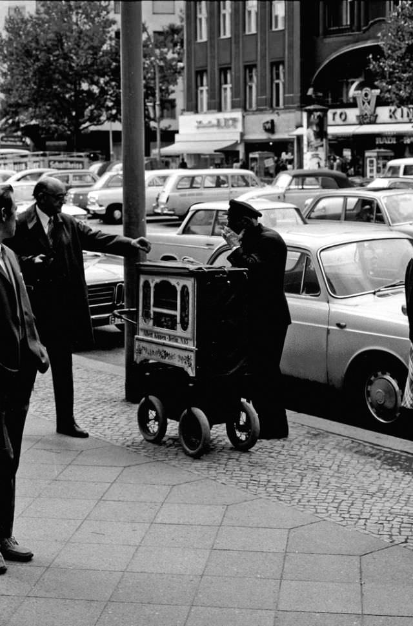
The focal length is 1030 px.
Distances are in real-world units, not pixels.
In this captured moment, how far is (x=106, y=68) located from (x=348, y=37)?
16756 mm

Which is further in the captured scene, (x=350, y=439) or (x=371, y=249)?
(x=371, y=249)

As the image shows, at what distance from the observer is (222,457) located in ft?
23.1

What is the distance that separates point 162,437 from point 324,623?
3197 mm

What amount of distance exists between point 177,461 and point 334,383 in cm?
215

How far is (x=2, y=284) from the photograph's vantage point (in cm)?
481

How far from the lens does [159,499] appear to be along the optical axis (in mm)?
6012

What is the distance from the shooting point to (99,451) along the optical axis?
7.16m

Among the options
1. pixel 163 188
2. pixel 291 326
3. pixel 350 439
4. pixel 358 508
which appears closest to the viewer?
pixel 358 508

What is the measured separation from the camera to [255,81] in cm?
5481

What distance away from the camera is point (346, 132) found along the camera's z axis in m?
49.1

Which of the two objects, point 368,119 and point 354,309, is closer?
point 354,309

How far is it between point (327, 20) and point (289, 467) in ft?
156

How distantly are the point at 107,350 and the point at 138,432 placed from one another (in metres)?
4.64

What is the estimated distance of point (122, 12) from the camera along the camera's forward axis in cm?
823

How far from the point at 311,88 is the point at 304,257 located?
43.9 metres

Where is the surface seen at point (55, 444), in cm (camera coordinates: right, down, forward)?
(-107, 94, 734)

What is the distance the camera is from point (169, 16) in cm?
7806

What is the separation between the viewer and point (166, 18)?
77.8 m

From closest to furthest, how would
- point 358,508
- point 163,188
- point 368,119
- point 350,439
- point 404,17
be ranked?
1. point 358,508
2. point 350,439
3. point 163,188
4. point 404,17
5. point 368,119

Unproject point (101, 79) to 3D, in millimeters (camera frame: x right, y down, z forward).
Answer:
(-6314, -14084, 62125)

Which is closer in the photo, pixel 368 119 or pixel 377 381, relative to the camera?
pixel 377 381

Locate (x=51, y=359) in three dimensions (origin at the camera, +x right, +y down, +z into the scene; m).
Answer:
(-1.13, 0.34, 7.52)
